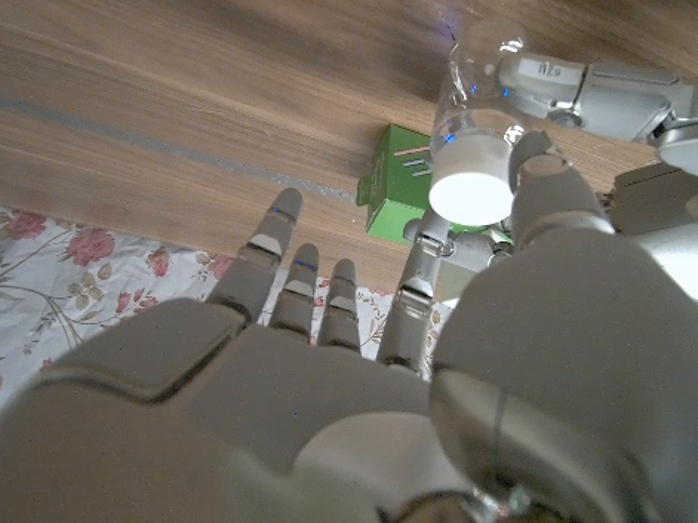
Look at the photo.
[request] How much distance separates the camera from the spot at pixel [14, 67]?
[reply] 30.0 cm
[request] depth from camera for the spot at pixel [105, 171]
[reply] 41.2 cm
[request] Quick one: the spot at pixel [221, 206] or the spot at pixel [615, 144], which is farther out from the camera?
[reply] the spot at pixel [221, 206]
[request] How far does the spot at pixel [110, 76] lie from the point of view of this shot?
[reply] 29.2 cm
